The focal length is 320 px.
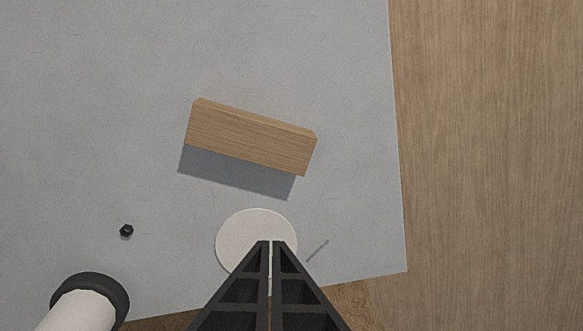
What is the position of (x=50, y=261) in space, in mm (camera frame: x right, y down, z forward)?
(-295, 116, 382)

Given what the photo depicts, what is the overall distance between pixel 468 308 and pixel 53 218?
1909 mm

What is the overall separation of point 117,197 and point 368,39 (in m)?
0.324

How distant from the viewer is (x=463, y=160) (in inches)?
56.08

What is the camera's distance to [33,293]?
0.396 metres

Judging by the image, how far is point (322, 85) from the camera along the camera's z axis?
1.101 feet

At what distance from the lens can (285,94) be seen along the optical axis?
1.101 ft

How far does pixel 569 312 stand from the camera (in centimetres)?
178.4

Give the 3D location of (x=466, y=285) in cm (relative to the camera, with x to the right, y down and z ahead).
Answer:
(85.8, 58.4, 167.0)

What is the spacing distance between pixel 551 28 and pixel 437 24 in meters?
0.446

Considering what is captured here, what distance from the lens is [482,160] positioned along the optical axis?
1432 mm

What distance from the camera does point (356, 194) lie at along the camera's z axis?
1.262 feet

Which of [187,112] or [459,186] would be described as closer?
[187,112]

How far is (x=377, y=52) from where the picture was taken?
329 mm

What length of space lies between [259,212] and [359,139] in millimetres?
141

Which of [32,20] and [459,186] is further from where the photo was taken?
[459,186]
